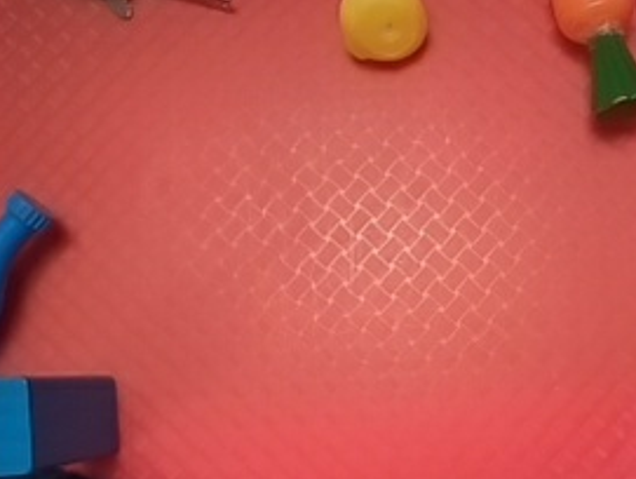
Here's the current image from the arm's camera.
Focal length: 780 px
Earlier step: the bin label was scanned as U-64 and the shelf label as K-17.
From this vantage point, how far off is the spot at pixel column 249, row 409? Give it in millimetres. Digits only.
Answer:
290
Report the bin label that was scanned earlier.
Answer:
U-64
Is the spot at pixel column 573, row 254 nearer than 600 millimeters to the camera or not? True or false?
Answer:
True.
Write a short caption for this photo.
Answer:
Colorful objects on a red textured surface
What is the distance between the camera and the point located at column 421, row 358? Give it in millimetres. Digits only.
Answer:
283
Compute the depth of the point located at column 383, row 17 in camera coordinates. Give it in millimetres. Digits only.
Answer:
299
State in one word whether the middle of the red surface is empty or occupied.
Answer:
Empty
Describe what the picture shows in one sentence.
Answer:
A red surface with a woven-looking texture has a yellow rounded object, an orange object with a green end, and blue objects around its edges.
